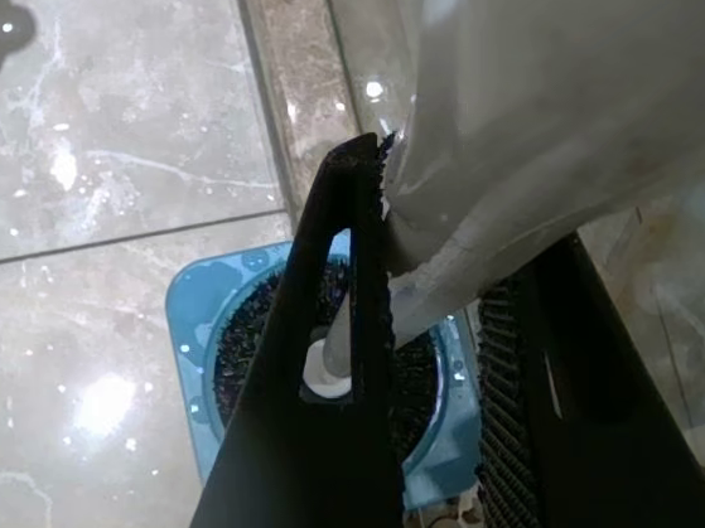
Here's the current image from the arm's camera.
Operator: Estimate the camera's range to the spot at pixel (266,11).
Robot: 42.6 cm.
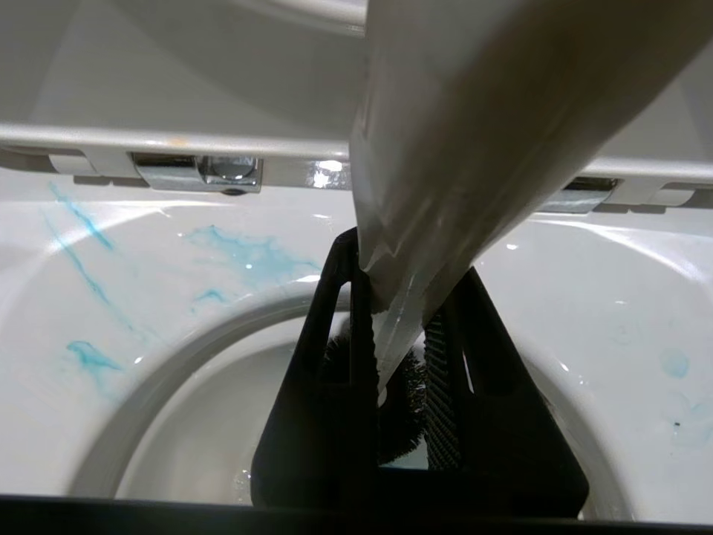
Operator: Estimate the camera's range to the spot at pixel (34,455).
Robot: 21.4 cm.
